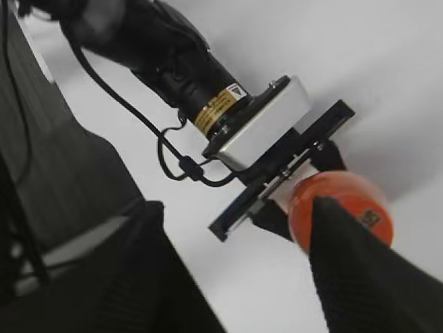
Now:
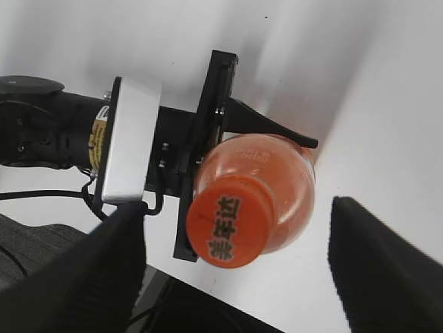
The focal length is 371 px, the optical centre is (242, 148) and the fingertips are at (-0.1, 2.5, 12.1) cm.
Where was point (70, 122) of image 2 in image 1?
[205, 78]
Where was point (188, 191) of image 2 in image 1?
[255, 187]
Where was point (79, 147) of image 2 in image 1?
[198, 99]
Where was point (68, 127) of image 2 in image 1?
[203, 81]
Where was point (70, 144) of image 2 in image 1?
[193, 92]
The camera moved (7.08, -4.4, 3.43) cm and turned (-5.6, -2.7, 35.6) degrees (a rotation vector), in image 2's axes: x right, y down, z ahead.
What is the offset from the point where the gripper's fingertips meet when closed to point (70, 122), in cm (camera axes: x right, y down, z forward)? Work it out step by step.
Match in image 1: (205, 78)
Lens distortion: small
Without the rotation = (205, 78) rotated by (5.6, 2.7, -35.6) degrees = (176, 73)
Disparity in x = 176 - 70 = 106 px
Pixels from centre = 176 - 242 = -66 px
Depth = (focal length · move right - pixels from centre · move ahead) / disparity = (371 · 7.08 - (-66) · 3.43) / 106 = (2626.68 - (-226.38)) / 106 = 2853.06 / 106 = 26.9 cm
Right of the camera = (x - centre x) · depth / focal length = (70 - 242) · 26.9 / 371 = -12.5 cm
Down from the camera = (y - centre y) · depth / focal length = (122 - 148) · 26.9 / 371 = -1.9 cm
From the fingertips = (right, down, depth) - fingertips = (-12.5, -1.9, 26.9) - (-0.1, 2.5, 12.1) = (-12.4, -4.4, 14.8) cm
Would closing now pinch that exact spot? no
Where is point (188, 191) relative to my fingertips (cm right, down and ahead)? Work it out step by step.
Match in image 1: (255, 187)
Lens distortion: small
Without the rotation = (255, 187) rotated by (5.6, 2.7, -35.6) degrees = (281, 133)
Disparity in x = 281 - 188 = 93 px
Pixels from centre = 281 - 242 = 39 px
Depth = (focal length · move right - pixels from centre · move ahead) / disparity = (371 · 7.08 - 39 · 3.43) / 93 = (2626.68 - 133.77) / 93 = 2492.91 / 93 = 26.8 cm
Right of the camera = (x - centre x) · depth / focal length = (188 - 242) · 26.8 / 371 = -3.9 cm
Down from the camera = (y - centre y) · depth / focal length = (191 - 148) · 26.8 / 371 = 3.1 cm
From the fingertips = (right, down, depth) - fingertips = (-3.9, 3.1, 26.8) - (-0.1, 2.5, 12.1) = (-3.8, 0.6, 14.7) cm
Would closing now pinch that exact spot? no
